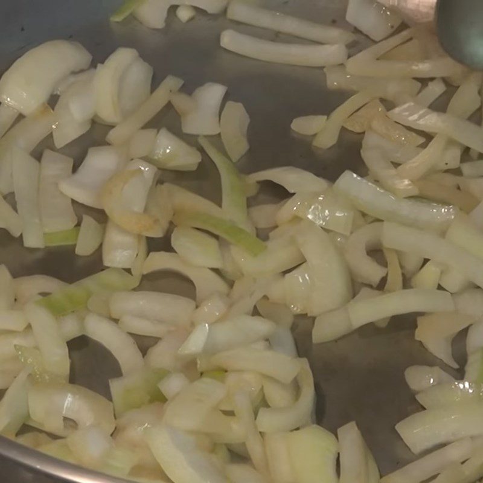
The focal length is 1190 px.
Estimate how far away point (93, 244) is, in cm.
39.9
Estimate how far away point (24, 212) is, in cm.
40.1
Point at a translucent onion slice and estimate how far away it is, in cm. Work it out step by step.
Position in the image: (282, 51)
Endpoints: (220, 42), (346, 59)
Size in pixels = √((346 - 220)² + (59 - 42)²) = 127 px
Real size ≈ 4.8 cm
Depth = focal length · real size / size in pixels = 1190 · 4.8 / 127 = 45.0 cm
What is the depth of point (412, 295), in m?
0.378
